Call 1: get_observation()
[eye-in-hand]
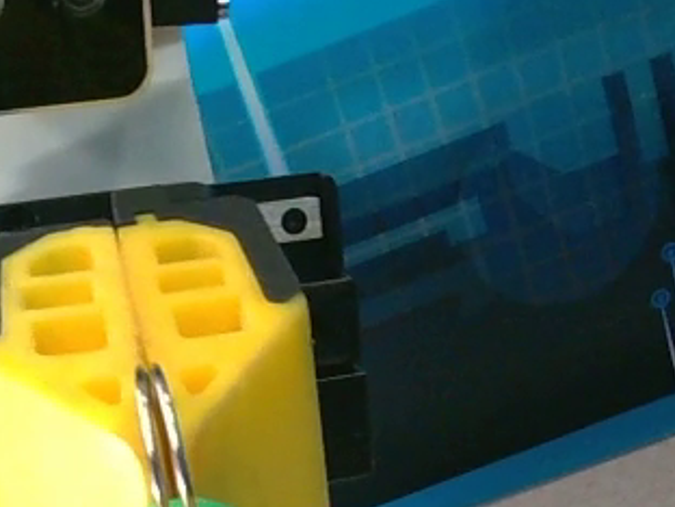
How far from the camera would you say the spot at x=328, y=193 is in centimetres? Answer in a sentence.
The camera depth at the spot at x=328, y=193 is 18.9 cm.

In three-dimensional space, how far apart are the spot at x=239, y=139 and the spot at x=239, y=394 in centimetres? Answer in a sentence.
The distance of the spot at x=239, y=139 from the spot at x=239, y=394 is about 61.9 cm.

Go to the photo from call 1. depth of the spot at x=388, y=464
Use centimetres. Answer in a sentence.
Seen from the camera, the spot at x=388, y=464 lies at a depth of 80.0 cm.

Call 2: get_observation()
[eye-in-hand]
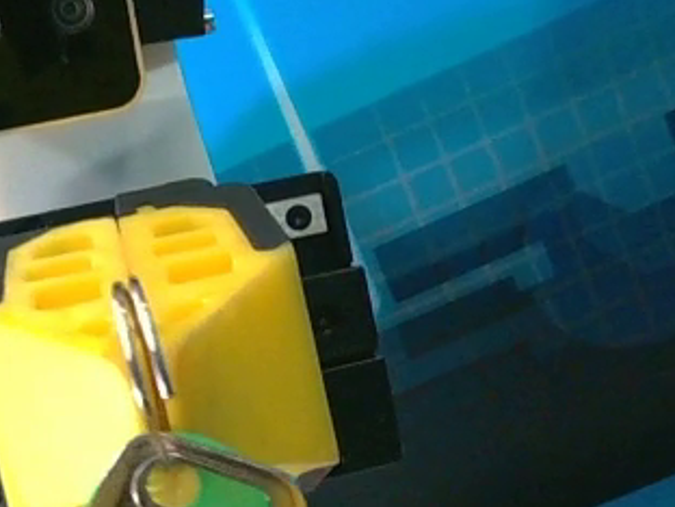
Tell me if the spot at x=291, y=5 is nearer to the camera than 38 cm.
no

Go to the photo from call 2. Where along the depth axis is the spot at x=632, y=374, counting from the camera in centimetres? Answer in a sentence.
The distance from the camera to the spot at x=632, y=374 is 78.0 cm.

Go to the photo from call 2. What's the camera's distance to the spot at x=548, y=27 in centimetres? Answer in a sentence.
Along the camera's viewing axis, the spot at x=548, y=27 is 72.9 cm out.

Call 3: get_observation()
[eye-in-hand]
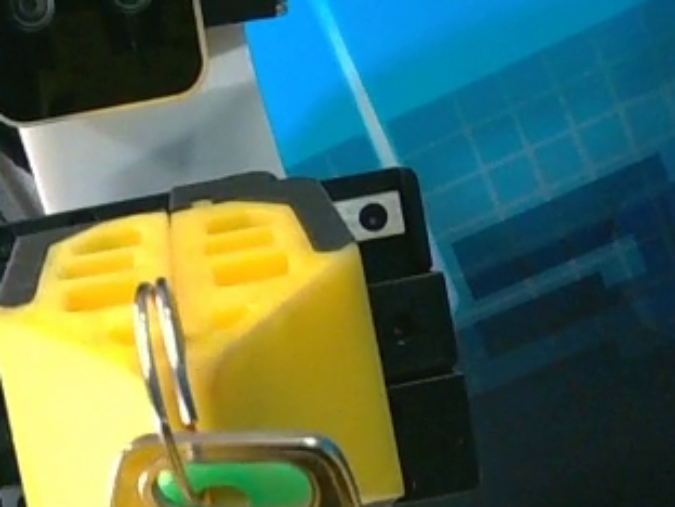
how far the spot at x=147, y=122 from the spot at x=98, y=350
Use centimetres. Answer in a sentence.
Measured point to point, the spot at x=147, y=122 and the spot at x=98, y=350 are 9.2 cm apart.

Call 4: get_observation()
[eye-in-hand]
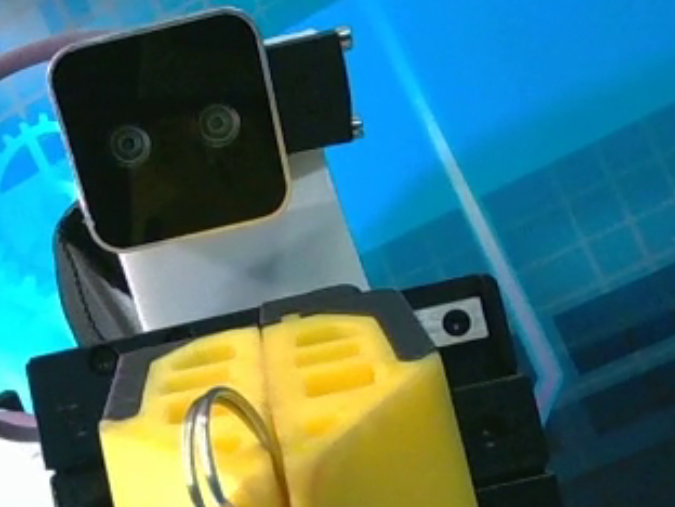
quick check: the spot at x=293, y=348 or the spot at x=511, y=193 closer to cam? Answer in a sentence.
Of the spot at x=293, y=348 and the spot at x=511, y=193, the lower depth value goes to the spot at x=293, y=348.

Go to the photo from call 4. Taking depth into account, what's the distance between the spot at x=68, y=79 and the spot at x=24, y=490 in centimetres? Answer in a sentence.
The direct distance between the spot at x=68, y=79 and the spot at x=24, y=490 works out to 26.3 cm.

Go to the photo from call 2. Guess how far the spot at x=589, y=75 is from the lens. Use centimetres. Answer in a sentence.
Seen from the camera, the spot at x=589, y=75 lies at a depth of 73.8 cm.

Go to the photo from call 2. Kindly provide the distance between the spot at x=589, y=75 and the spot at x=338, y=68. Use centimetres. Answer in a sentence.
The vector from the spot at x=589, y=75 to the spot at x=338, y=68 has a length of 20.6 cm.

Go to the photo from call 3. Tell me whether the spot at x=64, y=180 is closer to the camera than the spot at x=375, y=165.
yes

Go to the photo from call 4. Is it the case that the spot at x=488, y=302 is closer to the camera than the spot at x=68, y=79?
no

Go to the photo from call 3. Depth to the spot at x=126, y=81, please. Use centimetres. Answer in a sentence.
As far as I can tell, the spot at x=126, y=81 is 16.5 cm from the camera.

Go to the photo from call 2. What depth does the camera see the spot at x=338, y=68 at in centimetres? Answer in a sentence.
Seen from the camera, the spot at x=338, y=68 lies at a depth of 71.1 cm.

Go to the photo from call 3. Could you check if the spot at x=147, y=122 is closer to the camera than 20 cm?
yes

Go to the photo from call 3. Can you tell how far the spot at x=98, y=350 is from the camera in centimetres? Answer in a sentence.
The camera's distance to the spot at x=98, y=350 comes out to 9.1 cm.

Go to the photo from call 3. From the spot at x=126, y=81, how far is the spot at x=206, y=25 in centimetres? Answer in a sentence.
Between the spot at x=126, y=81 and the spot at x=206, y=25, the distance is 1.9 cm.

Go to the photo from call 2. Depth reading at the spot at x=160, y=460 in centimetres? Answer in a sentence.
The spot at x=160, y=460 lies at roughly 8.4 cm from the camera.

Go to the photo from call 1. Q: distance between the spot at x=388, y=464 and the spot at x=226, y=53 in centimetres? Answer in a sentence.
The estimated distance from the spot at x=226, y=53 to the spot at x=388, y=464 is 40.1 cm.

